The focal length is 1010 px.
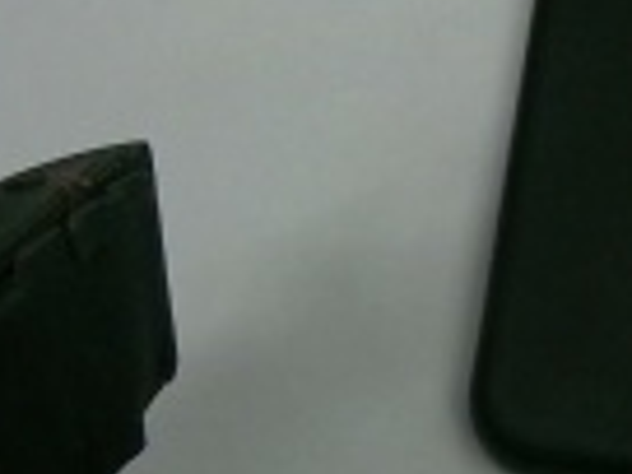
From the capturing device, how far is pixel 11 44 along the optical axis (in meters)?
0.219

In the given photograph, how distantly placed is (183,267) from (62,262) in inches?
4.29

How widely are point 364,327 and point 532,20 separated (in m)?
0.067

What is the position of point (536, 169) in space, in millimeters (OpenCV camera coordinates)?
(38, -12, 173)

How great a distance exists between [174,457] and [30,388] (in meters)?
0.101

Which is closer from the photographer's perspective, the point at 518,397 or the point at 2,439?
the point at 2,439

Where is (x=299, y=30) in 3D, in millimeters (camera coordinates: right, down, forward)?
(-3, -42, 207)

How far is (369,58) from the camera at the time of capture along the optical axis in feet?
0.661

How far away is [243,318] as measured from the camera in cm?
18.4

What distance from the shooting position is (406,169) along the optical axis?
0.189 metres

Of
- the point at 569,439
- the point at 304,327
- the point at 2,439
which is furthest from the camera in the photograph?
the point at 304,327

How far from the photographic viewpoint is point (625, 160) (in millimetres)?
170

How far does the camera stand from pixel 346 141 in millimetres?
194

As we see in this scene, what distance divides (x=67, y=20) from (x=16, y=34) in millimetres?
10

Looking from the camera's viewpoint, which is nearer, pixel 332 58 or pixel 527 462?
pixel 527 462

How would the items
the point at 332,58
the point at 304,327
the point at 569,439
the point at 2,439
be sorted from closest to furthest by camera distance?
the point at 2,439
the point at 569,439
the point at 304,327
the point at 332,58

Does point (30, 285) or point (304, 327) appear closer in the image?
point (30, 285)

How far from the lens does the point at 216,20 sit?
8.35 inches

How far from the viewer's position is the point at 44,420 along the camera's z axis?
80mm

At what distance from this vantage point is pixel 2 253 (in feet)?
0.256

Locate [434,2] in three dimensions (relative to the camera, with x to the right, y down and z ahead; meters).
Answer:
(0.024, -0.048, 0.204)

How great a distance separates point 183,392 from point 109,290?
0.318ft
